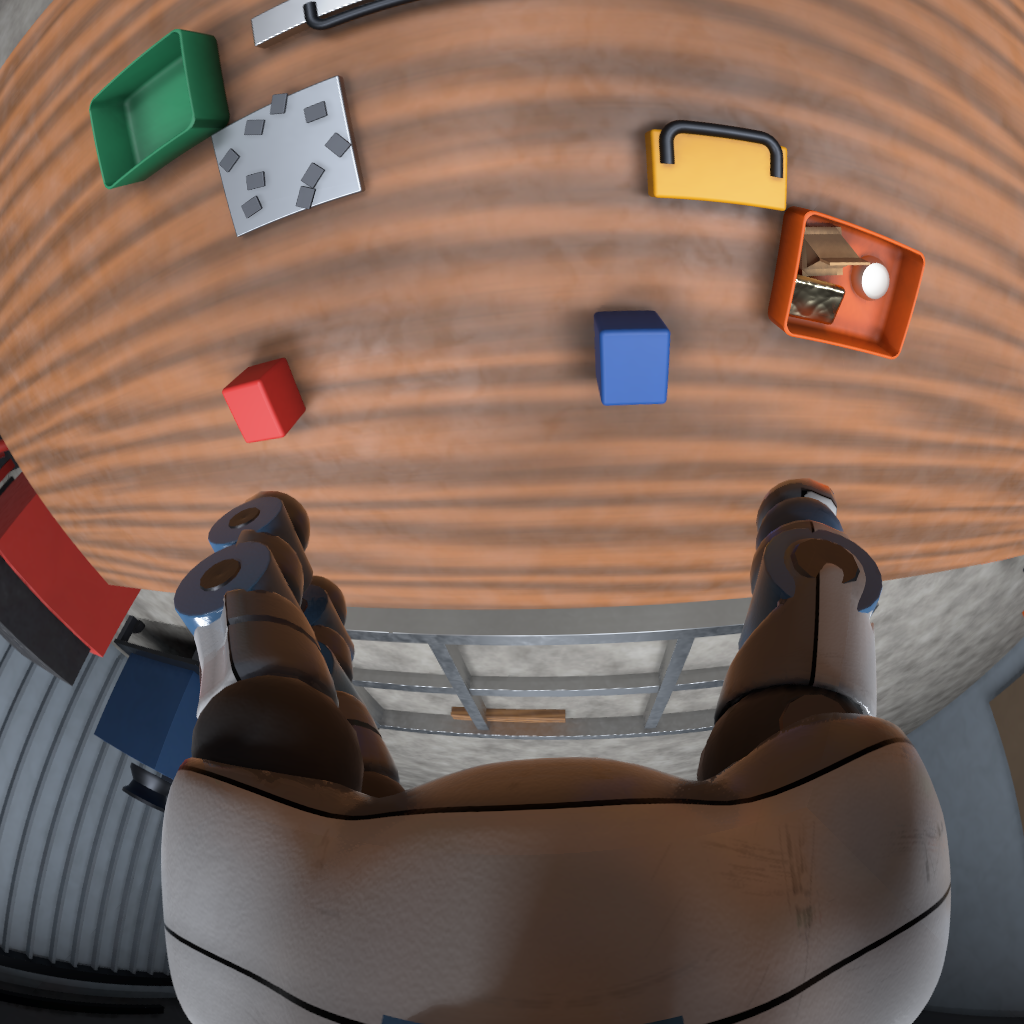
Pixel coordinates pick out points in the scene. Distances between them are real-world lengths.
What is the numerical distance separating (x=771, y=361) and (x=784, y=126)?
200 mm

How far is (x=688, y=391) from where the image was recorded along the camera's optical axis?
0.345 metres

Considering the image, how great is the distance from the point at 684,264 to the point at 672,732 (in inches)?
130.77

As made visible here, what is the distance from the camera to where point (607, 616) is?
6.397ft

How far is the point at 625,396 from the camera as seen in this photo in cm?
30.2

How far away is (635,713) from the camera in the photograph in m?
2.921

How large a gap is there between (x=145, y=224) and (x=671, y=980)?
0.516 m

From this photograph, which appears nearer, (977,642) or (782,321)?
(782,321)

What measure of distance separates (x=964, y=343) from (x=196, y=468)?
2.917 ft

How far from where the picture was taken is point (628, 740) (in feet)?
11.111

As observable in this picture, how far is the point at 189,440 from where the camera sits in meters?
0.416

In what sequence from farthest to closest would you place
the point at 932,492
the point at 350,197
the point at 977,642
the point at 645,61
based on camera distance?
the point at 977,642, the point at 932,492, the point at 350,197, the point at 645,61

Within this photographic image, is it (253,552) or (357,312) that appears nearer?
(253,552)

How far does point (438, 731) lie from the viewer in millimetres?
3055

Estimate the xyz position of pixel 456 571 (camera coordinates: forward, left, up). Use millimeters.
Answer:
(532, 68, -73)

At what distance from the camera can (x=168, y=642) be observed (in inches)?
122.04

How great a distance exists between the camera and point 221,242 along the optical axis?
266mm

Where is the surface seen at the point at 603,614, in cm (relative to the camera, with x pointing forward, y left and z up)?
(196.1, -42.5, -47.6)

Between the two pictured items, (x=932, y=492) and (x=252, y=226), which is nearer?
(x=252, y=226)

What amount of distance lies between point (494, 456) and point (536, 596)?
0.729 ft

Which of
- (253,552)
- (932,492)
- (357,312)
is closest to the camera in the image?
(253,552)

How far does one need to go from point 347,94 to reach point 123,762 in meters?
6.716

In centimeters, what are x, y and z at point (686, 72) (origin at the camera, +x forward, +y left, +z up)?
(16.9, -11.7, 29.6)
